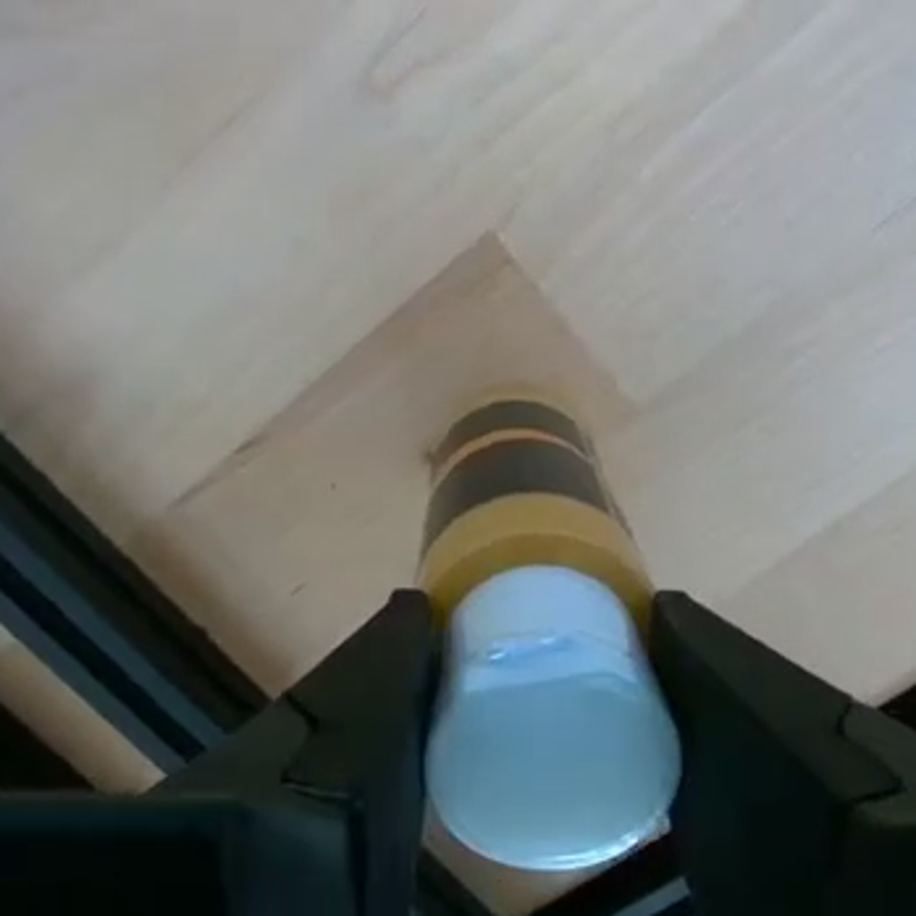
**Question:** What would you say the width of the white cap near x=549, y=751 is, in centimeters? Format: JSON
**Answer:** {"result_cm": 2.3}

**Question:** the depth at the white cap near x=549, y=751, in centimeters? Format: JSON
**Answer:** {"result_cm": 8.5}

